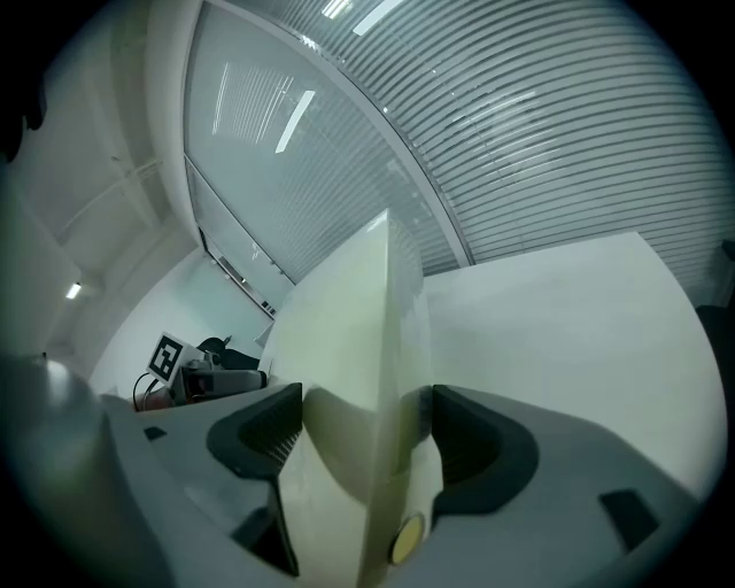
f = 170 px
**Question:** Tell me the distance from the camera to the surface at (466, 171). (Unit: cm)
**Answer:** 32.5

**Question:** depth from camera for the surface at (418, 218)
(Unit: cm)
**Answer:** 47.4

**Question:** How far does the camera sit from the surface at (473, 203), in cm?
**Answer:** 36.7

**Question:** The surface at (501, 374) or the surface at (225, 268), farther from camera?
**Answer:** surface at (225, 268)

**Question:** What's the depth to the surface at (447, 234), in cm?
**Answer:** 44.4

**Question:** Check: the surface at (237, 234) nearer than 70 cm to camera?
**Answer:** No

